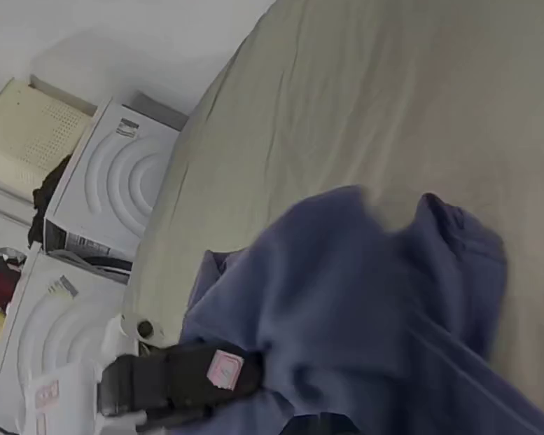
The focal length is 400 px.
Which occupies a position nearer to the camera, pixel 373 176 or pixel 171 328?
pixel 373 176

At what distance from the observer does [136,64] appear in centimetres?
143.9

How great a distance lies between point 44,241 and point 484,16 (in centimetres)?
134.2

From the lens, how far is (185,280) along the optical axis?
1.779ft

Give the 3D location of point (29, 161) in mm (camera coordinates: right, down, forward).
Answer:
(-981, -239, 1422)

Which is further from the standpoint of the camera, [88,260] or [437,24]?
[88,260]

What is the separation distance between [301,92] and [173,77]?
1.196 metres

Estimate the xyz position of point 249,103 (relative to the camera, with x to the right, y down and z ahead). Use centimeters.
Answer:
(-3.8, -18.2, 62.1)

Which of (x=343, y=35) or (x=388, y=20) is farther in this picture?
(x=343, y=35)

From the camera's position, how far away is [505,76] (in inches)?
6.51

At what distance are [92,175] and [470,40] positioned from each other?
1337 millimetres

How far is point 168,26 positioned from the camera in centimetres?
125.5

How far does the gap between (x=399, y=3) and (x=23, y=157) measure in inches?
61.98

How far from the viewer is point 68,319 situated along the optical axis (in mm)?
1110

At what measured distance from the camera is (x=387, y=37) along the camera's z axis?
0.293 m

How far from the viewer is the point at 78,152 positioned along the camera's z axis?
51.73 inches

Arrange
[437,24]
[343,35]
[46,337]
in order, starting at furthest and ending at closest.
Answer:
1. [46,337]
2. [343,35]
3. [437,24]

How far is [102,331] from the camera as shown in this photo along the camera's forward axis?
1142 mm

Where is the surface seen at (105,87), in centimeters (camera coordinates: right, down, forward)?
(-72.3, -56.2, 158.4)

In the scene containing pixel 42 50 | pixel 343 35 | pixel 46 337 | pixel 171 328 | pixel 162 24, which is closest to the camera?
pixel 343 35

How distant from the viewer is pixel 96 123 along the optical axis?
4.560ft

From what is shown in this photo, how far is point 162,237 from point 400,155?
2.295 feet

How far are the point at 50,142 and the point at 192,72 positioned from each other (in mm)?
661
